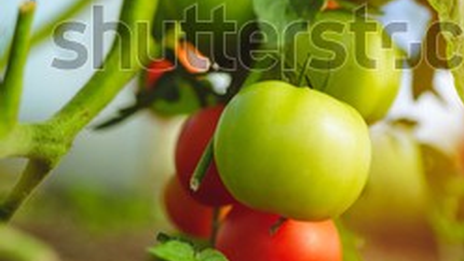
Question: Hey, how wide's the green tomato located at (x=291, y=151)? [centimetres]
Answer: approximately 7.5 cm

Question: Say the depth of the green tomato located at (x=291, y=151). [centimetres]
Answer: approximately 69.9 cm

